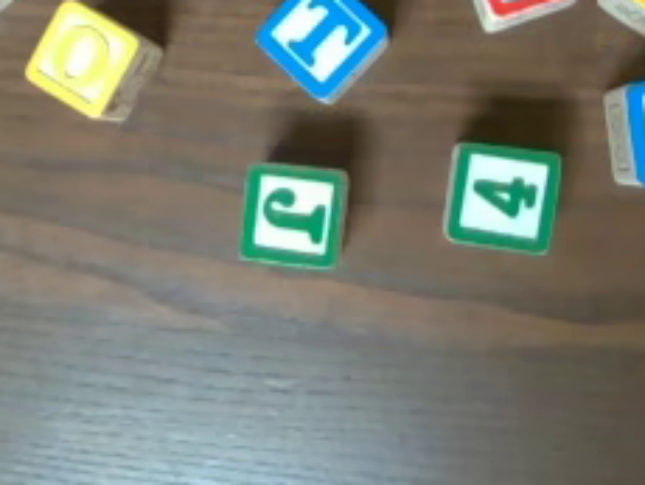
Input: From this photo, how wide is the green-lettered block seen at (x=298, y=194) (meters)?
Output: 0.030 m
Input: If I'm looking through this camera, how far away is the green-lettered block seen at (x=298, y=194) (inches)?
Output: 11.1 in
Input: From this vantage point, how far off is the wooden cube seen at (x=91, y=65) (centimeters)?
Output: 29.4 cm
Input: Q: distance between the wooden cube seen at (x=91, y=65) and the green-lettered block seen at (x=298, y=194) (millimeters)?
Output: 79 mm
